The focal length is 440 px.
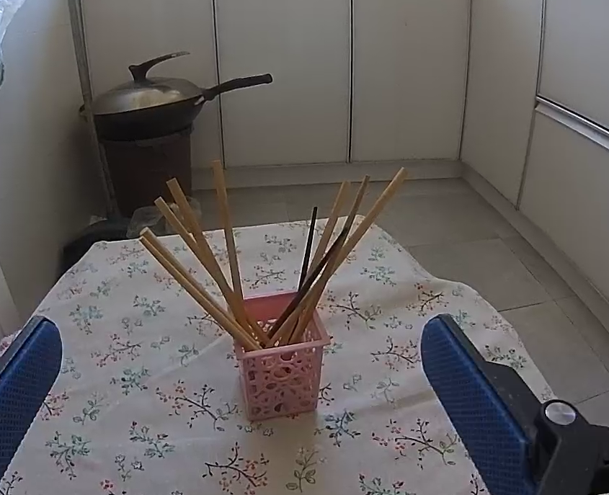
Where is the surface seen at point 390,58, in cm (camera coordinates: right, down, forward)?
(27.8, -57.2, 126.5)

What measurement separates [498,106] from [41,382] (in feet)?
4.40

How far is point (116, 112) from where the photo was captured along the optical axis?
0.93 m

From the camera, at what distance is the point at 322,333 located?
1.229ft

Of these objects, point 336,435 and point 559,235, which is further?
point 559,235

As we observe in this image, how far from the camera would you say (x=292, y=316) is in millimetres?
401

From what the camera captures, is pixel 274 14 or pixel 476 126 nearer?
pixel 274 14

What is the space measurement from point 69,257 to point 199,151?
0.55 meters

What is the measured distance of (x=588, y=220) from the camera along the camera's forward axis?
86.5cm

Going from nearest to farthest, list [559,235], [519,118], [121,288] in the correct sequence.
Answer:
[121,288], [559,235], [519,118]

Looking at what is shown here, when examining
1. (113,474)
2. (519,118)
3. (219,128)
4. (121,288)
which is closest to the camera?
(113,474)

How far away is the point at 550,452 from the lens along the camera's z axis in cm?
6.7

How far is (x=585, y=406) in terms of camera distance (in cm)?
68.6

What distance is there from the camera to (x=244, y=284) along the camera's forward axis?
1.898 ft

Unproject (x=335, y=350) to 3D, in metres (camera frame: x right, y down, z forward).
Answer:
(0.036, 0.116, 0.490)

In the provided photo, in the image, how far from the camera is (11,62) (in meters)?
0.69

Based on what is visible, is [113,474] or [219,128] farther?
[219,128]

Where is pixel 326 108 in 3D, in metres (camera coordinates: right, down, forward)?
(0.075, -0.426, 1.328)

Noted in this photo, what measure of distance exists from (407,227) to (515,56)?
0.58 meters

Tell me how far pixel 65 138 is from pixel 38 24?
31.5cm

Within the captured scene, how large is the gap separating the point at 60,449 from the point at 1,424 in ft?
1.16

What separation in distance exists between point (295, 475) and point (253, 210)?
3.428ft

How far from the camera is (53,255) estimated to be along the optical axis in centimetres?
93.9
